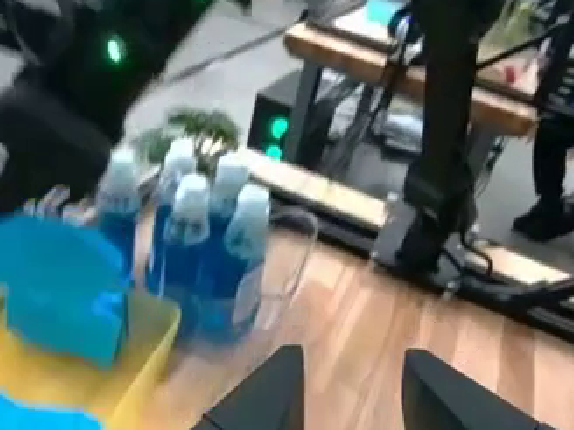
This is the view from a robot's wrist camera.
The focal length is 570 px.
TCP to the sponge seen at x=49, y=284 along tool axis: 13.7 in
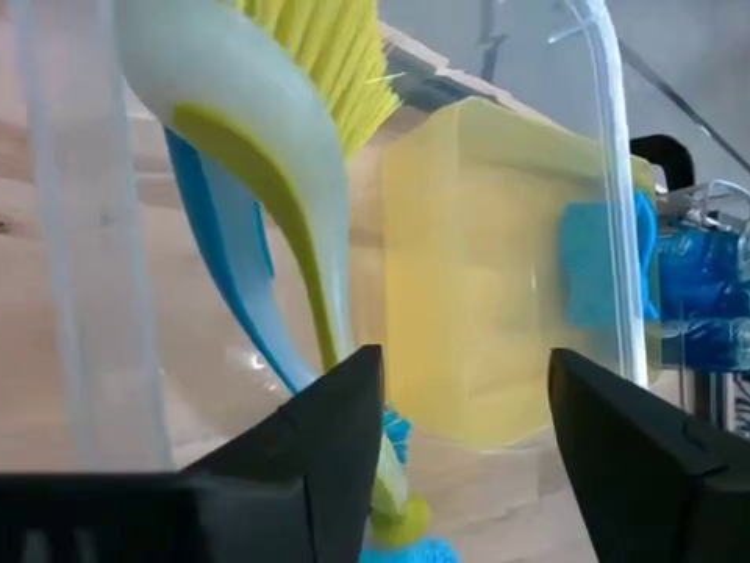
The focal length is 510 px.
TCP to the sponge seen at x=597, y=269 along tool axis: 4.0 in
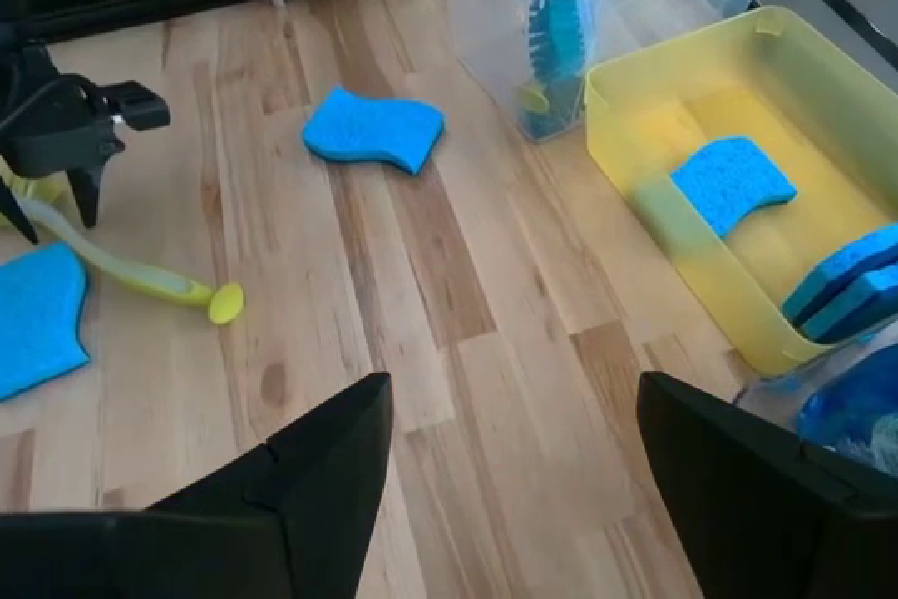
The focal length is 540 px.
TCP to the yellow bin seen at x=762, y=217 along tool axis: 12.1 in
